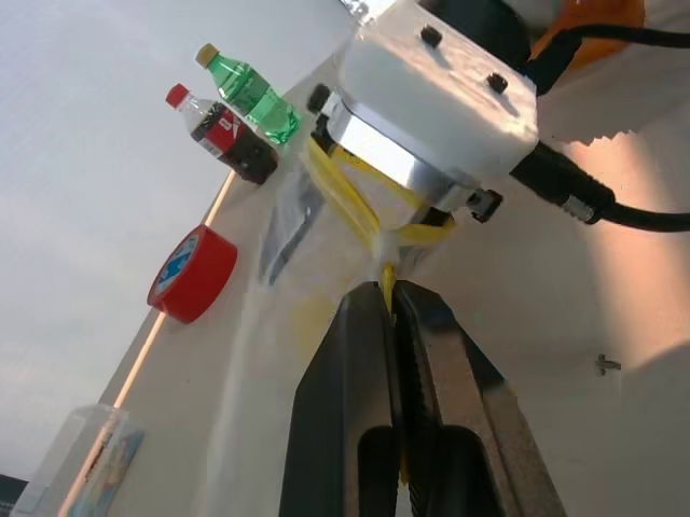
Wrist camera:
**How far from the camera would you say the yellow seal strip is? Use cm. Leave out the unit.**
12

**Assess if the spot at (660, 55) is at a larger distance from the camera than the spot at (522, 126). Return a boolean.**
true

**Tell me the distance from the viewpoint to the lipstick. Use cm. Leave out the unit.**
not in this picture

